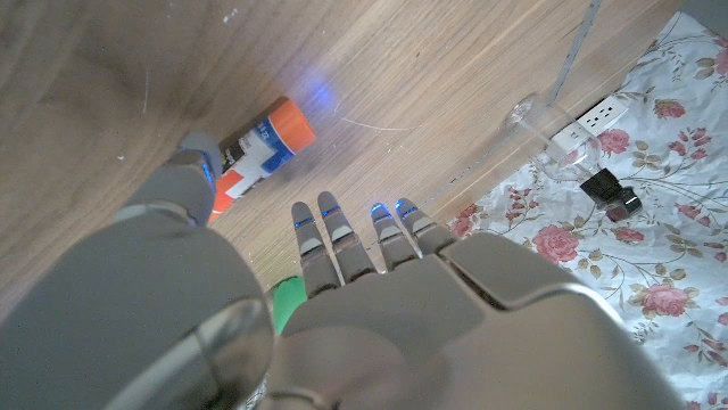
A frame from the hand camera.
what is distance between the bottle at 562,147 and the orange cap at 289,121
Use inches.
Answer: Straight line: 13.3 in.
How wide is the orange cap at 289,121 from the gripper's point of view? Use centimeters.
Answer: About 1.7 cm, judging by the image.
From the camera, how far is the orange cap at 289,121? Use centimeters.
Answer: That's 14.9 cm.
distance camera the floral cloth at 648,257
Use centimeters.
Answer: The floral cloth at 648,257 sits about 48.0 cm away.
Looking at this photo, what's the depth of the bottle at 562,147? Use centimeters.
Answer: Depth: 31.5 cm.
